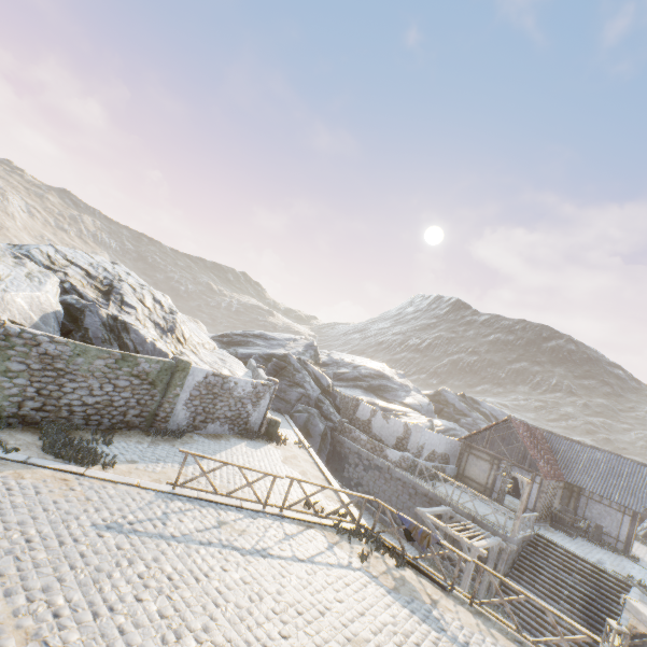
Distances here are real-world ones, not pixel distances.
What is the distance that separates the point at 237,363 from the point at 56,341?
1721 cm

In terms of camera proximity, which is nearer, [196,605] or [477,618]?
[196,605]

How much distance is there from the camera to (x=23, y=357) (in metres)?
10.9

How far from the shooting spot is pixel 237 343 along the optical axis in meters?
37.5

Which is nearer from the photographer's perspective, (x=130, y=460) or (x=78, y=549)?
(x=78, y=549)

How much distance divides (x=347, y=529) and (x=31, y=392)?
11.3m

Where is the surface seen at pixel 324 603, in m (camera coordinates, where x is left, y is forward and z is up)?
(-0.03, 8.01, -6.54)

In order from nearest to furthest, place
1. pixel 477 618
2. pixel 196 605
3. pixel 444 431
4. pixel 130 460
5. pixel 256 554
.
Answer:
pixel 196 605
pixel 256 554
pixel 477 618
pixel 130 460
pixel 444 431

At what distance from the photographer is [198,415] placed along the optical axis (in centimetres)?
1613

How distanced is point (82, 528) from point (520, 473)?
24985 millimetres

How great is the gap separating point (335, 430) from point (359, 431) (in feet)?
7.43

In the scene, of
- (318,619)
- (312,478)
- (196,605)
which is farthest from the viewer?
(312,478)

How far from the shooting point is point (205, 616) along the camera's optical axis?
656 centimetres

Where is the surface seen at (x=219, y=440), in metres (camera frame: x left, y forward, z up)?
(4.90, 16.30, -5.57)

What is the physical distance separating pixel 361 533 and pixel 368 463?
13684mm

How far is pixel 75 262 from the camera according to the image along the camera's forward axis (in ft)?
68.7

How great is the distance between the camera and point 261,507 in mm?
11311

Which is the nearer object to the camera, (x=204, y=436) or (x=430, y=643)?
(x=430, y=643)

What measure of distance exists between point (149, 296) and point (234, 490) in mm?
17046

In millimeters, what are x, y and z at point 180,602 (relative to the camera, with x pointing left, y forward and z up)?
(2750, 6676, -5388)

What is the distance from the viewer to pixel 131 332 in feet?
52.4

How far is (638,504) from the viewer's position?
2210cm

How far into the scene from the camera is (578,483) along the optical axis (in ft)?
79.9
